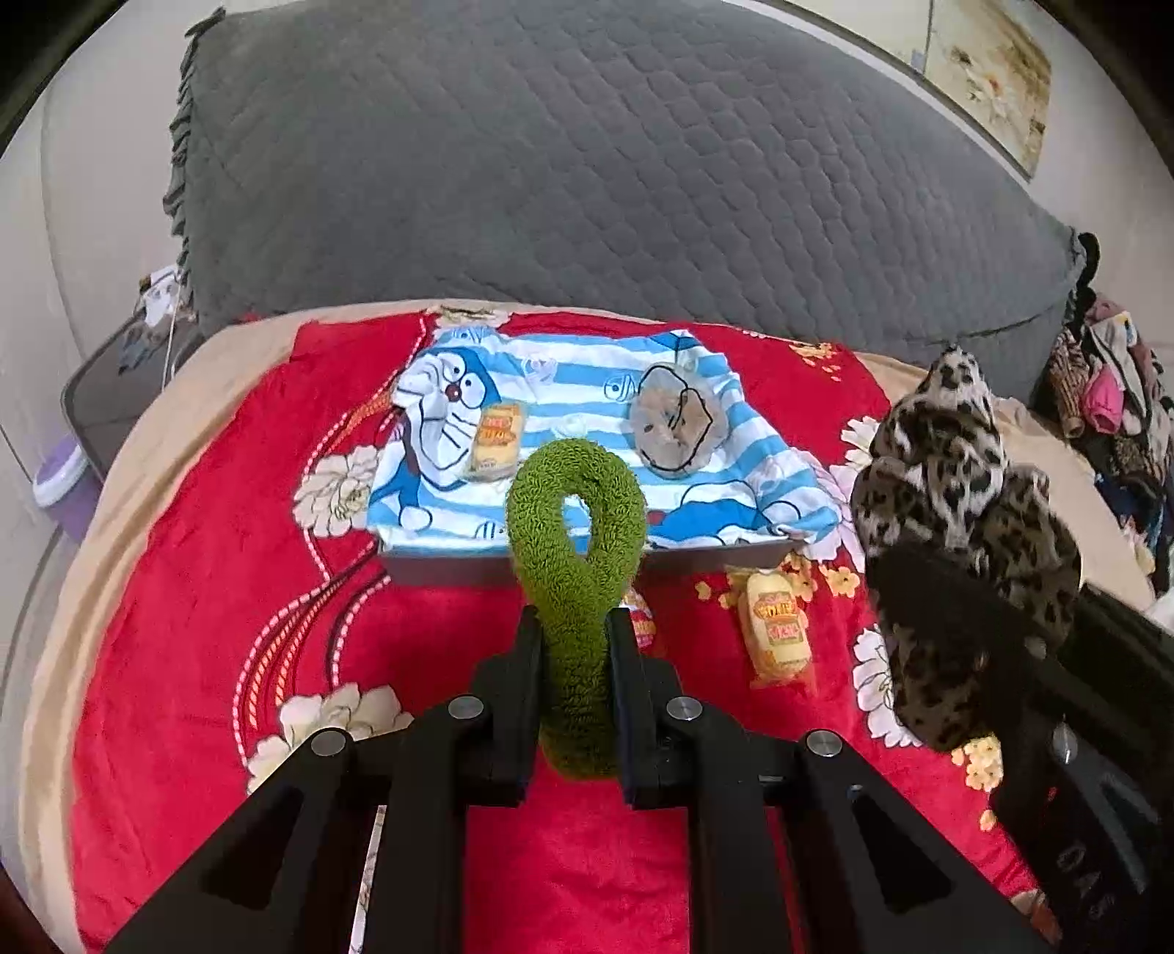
Q: Is the grey-brown scrunchie the wrong answer to 'which is more to the right in this image, the grey-brown scrunchie or the yellow snack packet @ (497, 439)?'
A: no
Q: Picture this frame reflected across its horizontal center line. On which side of the grey-brown scrunchie, right or left, does the yellow snack packet @ (497, 439) land?
A: left
